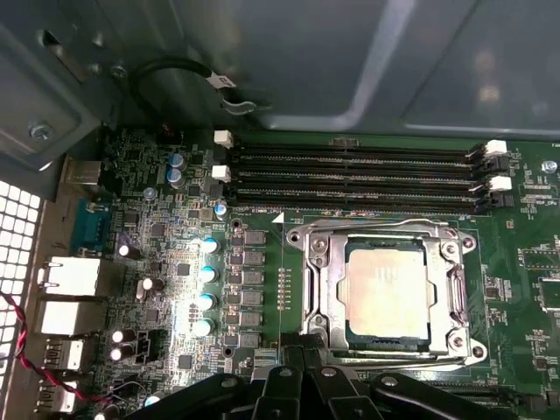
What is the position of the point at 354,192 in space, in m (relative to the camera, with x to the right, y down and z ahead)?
(0.042, -0.012, 0.193)

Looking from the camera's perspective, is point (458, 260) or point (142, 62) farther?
point (458, 260)

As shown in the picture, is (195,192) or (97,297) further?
(195,192)

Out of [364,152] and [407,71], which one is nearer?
[407,71]

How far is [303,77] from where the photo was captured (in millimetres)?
164

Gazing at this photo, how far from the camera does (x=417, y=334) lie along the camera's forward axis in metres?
0.168

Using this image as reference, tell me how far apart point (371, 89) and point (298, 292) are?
0.108 meters

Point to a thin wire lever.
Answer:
(406,222)

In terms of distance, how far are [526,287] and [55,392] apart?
0.783 feet

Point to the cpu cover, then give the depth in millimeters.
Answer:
(321, 282), 177 millimeters

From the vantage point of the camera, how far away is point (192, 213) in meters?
0.191

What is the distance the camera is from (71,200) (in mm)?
173

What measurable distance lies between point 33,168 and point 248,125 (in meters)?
0.109

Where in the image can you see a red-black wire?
(22, 339)

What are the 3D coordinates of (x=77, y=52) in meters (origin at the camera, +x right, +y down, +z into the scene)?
(-0.077, -0.061, 0.130)

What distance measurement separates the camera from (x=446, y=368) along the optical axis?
0.171 m

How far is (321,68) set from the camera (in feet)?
0.515

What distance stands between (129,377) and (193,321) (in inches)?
1.55

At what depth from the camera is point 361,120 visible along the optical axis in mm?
193

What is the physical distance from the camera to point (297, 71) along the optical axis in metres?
0.160
